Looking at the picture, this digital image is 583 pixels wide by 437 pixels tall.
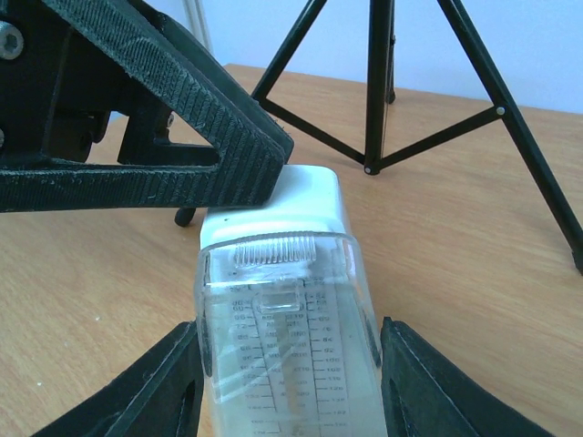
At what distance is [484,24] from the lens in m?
0.496

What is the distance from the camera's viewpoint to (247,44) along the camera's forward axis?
29.96 inches

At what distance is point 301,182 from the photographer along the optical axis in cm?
10.1

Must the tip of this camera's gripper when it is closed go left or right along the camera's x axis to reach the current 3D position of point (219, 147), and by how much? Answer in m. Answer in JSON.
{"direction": "left", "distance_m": 0.017}

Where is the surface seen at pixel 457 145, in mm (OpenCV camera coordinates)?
(222, -93, 469)

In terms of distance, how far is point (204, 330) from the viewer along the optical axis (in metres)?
0.092

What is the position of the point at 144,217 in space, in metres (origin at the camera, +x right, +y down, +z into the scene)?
(-0.170, 0.001, 0.420)

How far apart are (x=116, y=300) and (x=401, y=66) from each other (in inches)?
21.79

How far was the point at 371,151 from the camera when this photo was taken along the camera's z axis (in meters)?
0.395

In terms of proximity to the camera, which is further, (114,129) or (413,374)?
(114,129)

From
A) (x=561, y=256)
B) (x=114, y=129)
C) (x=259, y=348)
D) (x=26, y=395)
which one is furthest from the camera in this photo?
(x=114, y=129)

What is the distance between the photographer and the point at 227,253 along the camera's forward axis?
90 mm

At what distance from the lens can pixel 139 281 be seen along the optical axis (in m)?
0.345

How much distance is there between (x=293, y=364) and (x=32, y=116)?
8.7 centimetres

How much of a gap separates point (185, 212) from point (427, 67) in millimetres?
455

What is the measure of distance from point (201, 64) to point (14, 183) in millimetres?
91

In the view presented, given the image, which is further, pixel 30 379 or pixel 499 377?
pixel 30 379

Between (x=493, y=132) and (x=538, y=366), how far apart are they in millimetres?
339

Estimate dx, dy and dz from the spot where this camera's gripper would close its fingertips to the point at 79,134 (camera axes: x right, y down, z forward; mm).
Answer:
(-81, -65, 41)

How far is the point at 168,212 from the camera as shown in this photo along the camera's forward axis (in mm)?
423

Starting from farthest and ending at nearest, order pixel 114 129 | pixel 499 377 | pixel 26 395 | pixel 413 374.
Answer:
pixel 114 129 → pixel 26 395 → pixel 499 377 → pixel 413 374

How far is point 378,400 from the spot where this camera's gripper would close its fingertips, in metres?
0.029

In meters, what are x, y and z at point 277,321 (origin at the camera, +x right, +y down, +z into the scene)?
(-0.003, 0.027, 0.091)

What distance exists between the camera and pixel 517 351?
255mm

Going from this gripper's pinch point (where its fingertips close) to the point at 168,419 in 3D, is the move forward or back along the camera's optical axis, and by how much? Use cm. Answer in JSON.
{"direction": "back", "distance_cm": 2.4}

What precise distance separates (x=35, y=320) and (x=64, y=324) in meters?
0.032

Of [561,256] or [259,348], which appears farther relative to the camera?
[561,256]
